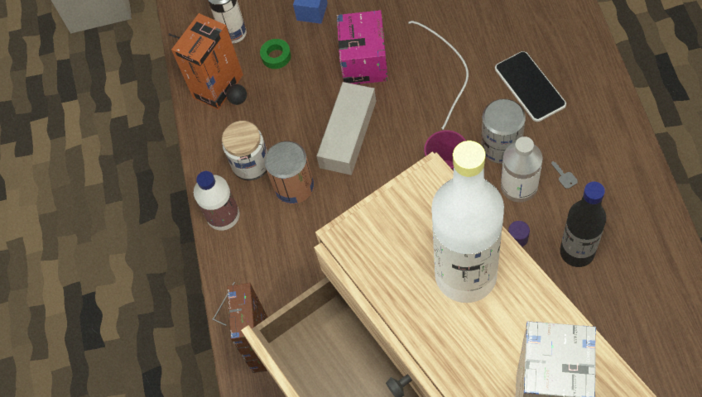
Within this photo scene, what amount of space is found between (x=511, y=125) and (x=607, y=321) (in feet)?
1.205

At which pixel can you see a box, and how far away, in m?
(362, 47), 1.804 m

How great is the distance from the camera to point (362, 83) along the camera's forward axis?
1.867 m

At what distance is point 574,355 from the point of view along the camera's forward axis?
3.102 feet

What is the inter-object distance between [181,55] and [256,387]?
604 mm

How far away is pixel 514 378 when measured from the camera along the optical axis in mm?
1130

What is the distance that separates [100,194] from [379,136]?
1308 millimetres

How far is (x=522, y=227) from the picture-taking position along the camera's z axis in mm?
1665

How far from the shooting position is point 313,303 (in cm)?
135.3

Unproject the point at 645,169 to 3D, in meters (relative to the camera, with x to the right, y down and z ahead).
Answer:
(0.524, -0.051, 1.730)

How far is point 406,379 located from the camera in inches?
46.68

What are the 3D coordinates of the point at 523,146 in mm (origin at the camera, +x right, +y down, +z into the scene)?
(285, -86, 1606)

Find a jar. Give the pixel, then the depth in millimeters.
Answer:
(245, 150), 1705 millimeters

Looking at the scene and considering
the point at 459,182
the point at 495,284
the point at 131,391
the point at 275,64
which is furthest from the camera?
the point at 131,391

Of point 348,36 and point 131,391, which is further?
point 131,391

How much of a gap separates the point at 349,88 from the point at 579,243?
1.709 feet

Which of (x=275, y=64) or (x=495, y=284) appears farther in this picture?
(x=275, y=64)

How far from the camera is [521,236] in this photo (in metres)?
1.656

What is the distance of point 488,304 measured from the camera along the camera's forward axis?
1173 millimetres
